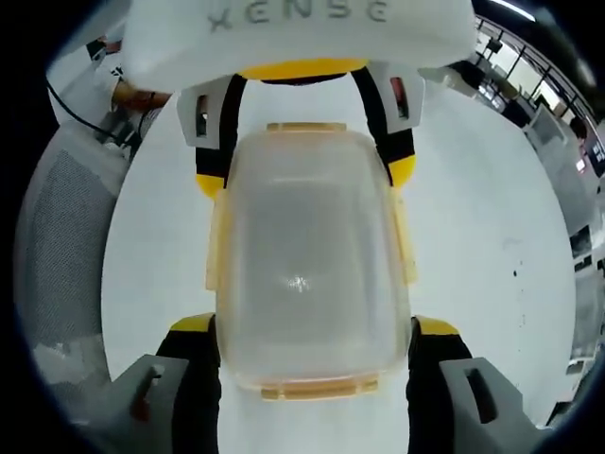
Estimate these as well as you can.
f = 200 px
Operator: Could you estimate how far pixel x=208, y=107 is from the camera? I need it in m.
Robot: 0.071 metres
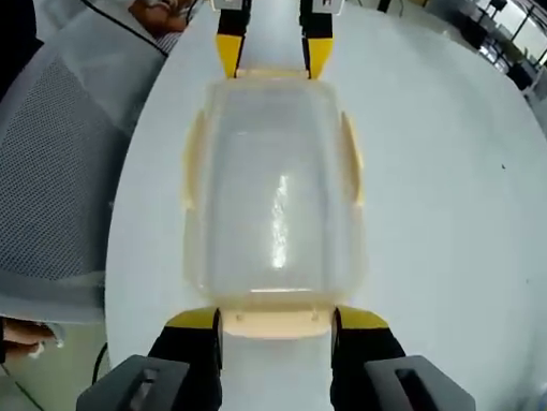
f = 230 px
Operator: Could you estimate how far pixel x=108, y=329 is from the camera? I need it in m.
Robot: 0.166 metres
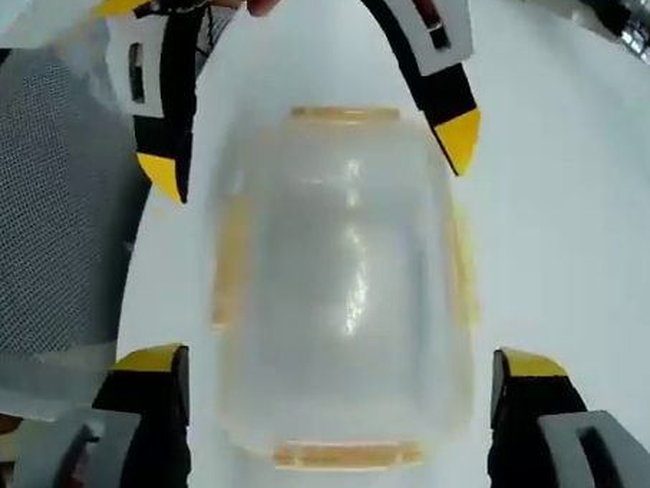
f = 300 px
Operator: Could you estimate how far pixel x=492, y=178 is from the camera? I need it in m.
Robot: 0.226 metres
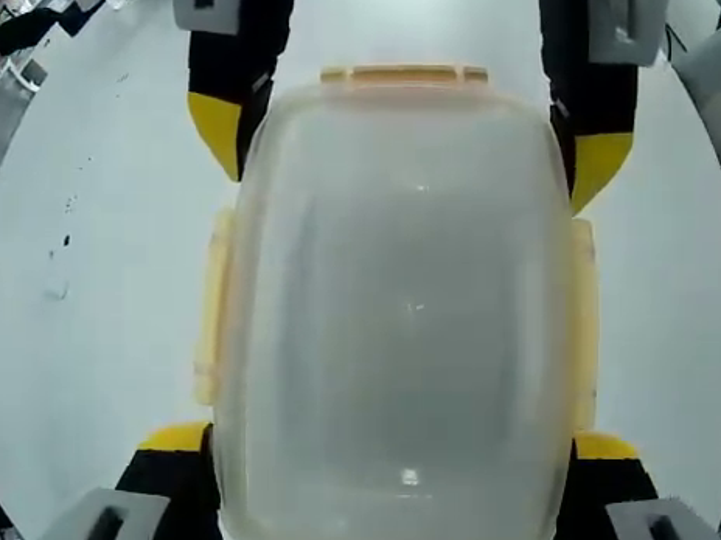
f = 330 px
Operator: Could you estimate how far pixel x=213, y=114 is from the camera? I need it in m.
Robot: 0.087 metres
